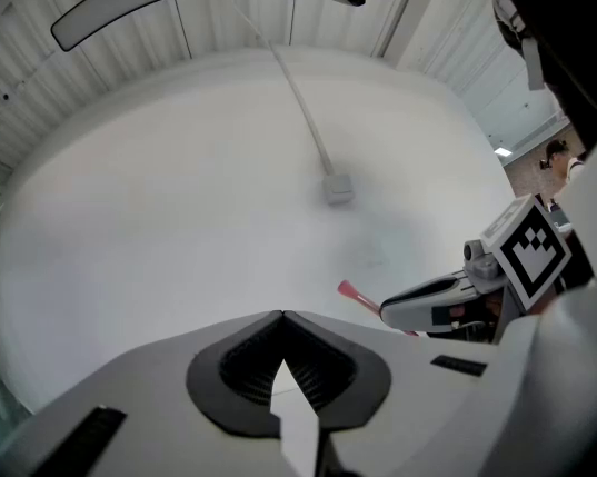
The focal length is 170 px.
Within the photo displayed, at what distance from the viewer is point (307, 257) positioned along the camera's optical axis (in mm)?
495

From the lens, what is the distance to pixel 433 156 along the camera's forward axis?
700 mm

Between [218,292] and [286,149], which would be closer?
[218,292]

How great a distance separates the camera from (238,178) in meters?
0.516

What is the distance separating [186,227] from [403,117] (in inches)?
45.84

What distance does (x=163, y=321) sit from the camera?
39.4cm

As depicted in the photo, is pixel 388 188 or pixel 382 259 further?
pixel 388 188

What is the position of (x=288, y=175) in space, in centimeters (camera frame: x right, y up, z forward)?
(-3.2, 21.3, 54.2)

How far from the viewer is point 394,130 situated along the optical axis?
684 millimetres

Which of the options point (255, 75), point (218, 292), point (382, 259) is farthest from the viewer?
point (255, 75)

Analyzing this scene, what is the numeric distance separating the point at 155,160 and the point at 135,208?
0.205 meters

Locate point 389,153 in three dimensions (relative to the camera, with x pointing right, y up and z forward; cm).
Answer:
(40.0, 36.0, 63.9)

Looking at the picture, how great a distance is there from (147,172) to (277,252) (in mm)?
588

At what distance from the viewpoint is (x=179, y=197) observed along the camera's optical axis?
0.475 metres

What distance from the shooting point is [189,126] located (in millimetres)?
536

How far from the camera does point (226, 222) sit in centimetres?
48.2

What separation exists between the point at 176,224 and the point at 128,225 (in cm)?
21.0
